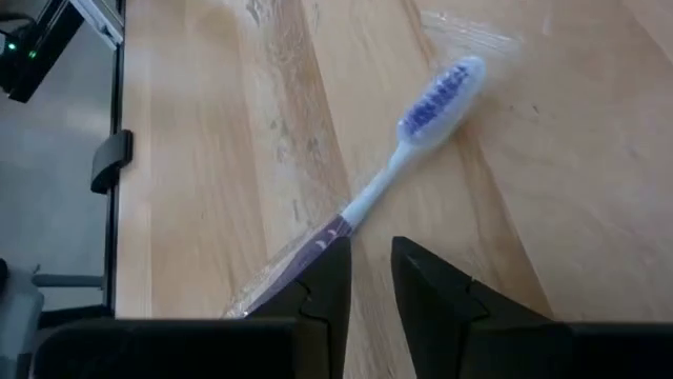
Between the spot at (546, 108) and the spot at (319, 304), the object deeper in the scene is the spot at (546, 108).
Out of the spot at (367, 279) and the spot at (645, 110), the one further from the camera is the spot at (367, 279).
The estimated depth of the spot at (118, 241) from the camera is 22.5 cm.
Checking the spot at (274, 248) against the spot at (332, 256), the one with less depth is the spot at (332, 256).
